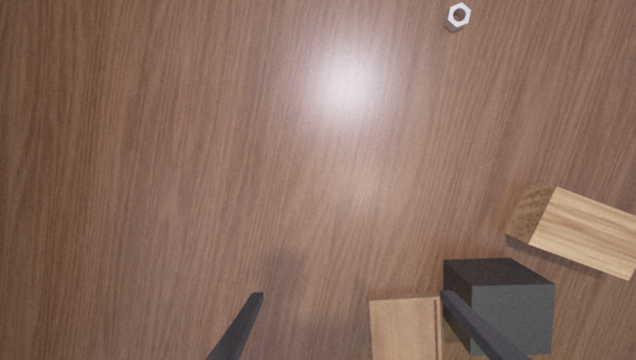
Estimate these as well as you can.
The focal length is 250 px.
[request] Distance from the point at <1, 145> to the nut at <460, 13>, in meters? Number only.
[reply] 0.502
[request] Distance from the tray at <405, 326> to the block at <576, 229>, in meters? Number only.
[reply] 0.193
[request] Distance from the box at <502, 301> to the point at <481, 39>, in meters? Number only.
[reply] 0.248
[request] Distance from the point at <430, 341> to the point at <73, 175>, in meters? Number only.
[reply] 0.440
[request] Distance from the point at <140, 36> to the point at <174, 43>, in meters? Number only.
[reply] 0.036
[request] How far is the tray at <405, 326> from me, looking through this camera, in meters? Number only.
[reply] 0.287
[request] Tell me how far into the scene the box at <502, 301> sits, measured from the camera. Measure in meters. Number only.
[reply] 0.224
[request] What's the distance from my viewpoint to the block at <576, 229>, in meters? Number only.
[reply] 0.238
